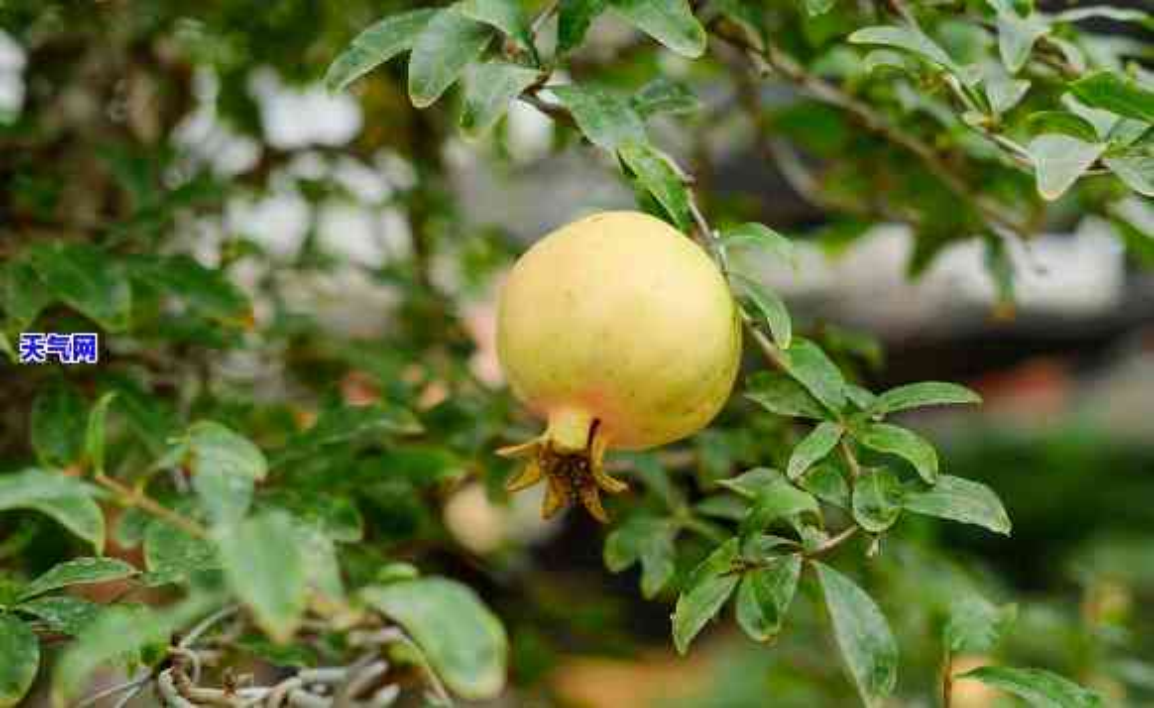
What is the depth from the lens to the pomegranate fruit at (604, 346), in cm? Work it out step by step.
Edges: (602, 211), (602, 521)
True size parallel to the image plane ≈ 8.3 cm
Size in the image = 521 - 211 = 310 px
Focal length ≈ 3660 px
Distance from the camera = focal length · true size / size in the image = 3660 · 8.3 / 310 = 98.0 cm
